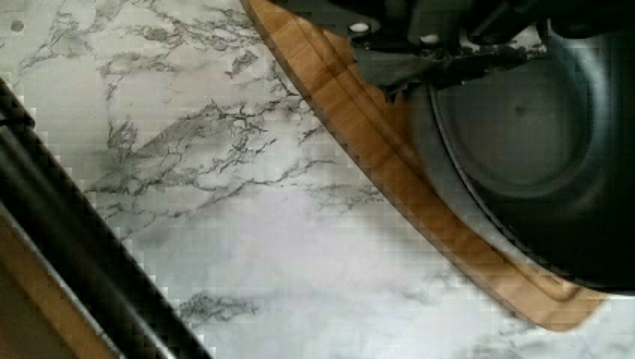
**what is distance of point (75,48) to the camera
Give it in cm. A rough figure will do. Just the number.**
24

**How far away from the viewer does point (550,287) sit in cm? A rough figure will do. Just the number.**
25

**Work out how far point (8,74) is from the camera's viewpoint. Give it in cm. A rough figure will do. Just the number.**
24

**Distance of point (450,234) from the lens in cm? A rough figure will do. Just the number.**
24

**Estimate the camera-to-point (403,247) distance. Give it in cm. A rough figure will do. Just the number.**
25

